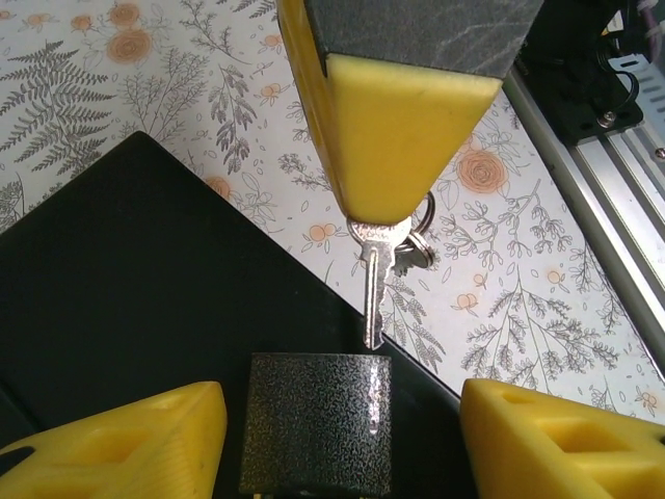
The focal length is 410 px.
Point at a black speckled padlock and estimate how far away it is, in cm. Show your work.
Location: (317, 423)
Opposite edges: (245, 423), (390, 426)
Apparent span = sqrt((390 - 245)^2 + (426 - 423)^2) = 145 px
Physical span: about 3.0 cm
Depth = focal length * physical span / apparent span = 410 * 3.0 / 145 = 8.5 cm
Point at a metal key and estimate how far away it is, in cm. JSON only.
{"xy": [379, 239], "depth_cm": 10.1}
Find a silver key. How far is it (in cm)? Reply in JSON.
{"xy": [421, 257], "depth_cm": 11.5}
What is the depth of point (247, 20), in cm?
37.7
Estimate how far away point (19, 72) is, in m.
0.355
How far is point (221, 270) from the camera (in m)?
0.112
